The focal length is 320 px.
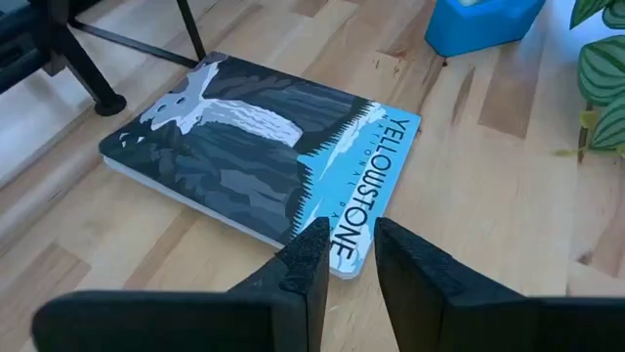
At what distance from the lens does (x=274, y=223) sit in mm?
209

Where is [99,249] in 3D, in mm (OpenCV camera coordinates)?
(-159, 52, 230)

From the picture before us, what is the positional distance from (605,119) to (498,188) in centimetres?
10.9

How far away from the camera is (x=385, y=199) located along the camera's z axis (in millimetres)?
223

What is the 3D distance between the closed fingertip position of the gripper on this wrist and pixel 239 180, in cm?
13.6

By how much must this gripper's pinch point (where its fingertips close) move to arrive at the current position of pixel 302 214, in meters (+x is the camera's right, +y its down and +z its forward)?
(-0.019, 0.005, 0.104)

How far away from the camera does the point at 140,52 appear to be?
0.357 meters

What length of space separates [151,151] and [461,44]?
1.065ft

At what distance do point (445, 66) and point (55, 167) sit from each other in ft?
1.283

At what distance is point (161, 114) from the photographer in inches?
10.36

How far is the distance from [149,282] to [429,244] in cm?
20.6

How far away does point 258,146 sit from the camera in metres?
0.248

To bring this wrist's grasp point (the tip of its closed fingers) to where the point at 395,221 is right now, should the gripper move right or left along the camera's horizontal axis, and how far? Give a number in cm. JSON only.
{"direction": "right", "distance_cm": 5.2}

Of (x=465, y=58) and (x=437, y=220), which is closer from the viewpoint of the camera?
(x=437, y=220)

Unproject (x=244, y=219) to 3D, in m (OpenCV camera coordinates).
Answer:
(-0.047, 0.027, 0.209)

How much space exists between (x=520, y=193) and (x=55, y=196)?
0.381m

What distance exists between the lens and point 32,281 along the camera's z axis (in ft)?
0.715

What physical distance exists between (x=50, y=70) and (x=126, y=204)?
6.28 inches

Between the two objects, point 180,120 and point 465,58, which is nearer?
point 180,120

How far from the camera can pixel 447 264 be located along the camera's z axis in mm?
70

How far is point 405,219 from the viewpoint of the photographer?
245 mm

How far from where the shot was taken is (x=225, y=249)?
0.758ft

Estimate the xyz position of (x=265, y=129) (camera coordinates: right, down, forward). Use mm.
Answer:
(-41, -40, 259)

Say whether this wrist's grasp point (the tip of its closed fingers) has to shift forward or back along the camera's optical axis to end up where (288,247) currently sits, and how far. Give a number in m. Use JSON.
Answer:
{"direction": "back", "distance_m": 0.029}

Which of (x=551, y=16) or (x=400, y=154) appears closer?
(x=400, y=154)
